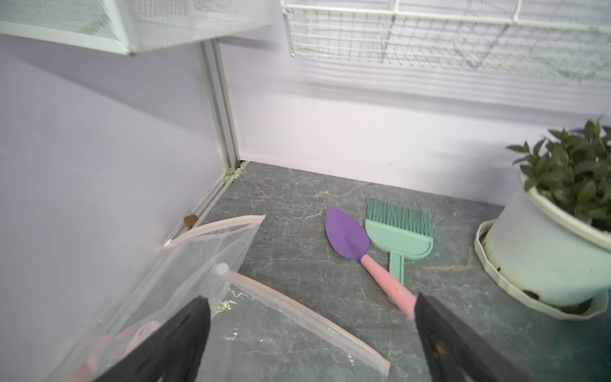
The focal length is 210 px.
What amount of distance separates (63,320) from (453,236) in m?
0.60

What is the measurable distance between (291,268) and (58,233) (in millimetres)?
295

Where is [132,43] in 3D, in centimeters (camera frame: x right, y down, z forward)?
(-11.8, -9.1, 14.4)

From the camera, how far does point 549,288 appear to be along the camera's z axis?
0.984 ft

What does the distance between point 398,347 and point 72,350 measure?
0.42 metres

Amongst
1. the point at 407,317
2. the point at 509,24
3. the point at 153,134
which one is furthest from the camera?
the point at 153,134

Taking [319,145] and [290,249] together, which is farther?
[319,145]

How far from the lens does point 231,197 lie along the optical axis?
18.06 inches

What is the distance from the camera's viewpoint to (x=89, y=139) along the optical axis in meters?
0.27

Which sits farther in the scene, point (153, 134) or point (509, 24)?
point (153, 134)

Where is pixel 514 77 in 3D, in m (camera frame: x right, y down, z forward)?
(0.348, -0.175, 0.361)

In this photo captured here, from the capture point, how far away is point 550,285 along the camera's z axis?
29.6cm

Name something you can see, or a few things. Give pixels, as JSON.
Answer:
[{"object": "zipper bag", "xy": [198, 264]}]

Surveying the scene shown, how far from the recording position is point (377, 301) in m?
0.31

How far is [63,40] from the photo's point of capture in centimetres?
16.3

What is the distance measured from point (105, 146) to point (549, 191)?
1.898 feet

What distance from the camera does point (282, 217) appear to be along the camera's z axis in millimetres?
422

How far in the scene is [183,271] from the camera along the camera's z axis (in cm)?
33.2
